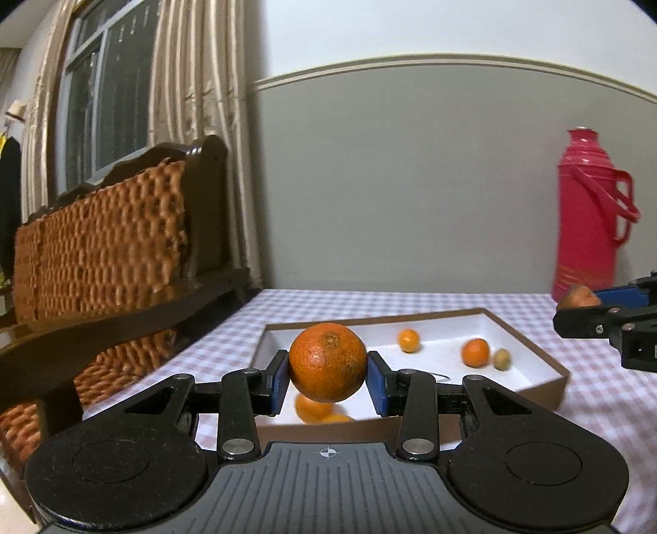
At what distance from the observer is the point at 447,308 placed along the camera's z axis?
0.565 m

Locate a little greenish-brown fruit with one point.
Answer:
[502, 358]

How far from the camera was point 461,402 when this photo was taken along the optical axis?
3.49 inches

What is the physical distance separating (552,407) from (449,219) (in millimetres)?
493

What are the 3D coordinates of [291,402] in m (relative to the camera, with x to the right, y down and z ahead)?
(-0.041, 0.133, 0.322)

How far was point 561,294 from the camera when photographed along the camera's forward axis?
50.6 centimetres

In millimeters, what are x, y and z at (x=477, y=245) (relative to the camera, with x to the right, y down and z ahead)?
(344, -85, 641)

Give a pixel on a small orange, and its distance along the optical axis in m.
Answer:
[409, 340], 0.404 m

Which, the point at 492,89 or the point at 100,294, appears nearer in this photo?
the point at 492,89

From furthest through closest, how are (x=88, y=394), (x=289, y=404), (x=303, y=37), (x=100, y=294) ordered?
(x=100, y=294) → (x=303, y=37) → (x=88, y=394) → (x=289, y=404)

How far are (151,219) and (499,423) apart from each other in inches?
30.25

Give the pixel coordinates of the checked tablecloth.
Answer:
[596, 402]

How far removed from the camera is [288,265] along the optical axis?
2.610 ft

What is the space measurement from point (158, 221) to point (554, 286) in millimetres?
912

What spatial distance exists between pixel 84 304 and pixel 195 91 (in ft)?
2.337

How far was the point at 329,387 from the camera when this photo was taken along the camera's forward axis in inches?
5.01

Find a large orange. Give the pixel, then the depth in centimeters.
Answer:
(327, 361), 12.8 centimeters

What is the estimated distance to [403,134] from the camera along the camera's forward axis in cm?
62.7

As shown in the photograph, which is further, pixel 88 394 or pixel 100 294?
pixel 100 294

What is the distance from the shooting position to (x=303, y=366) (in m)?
0.131

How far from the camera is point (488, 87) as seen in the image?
53.1cm
